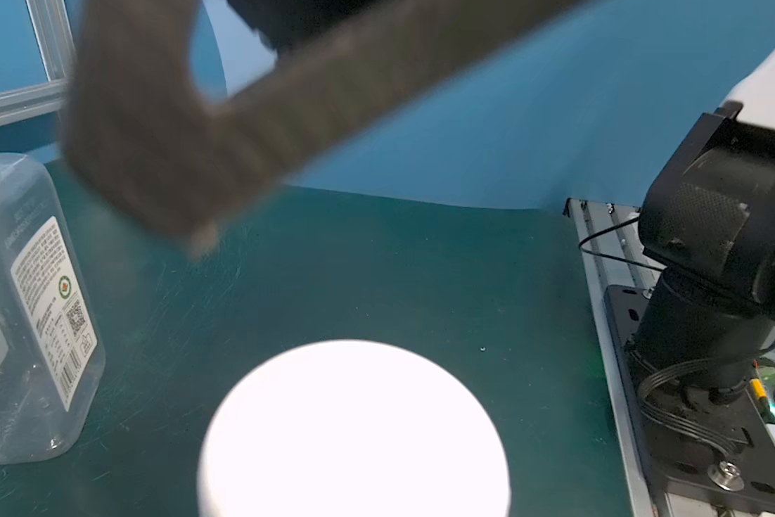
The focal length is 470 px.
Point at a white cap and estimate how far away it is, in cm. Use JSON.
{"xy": [355, 463], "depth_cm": 6.3}
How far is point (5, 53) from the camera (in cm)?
58.6
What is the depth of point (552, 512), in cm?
23.5
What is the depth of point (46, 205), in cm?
23.1
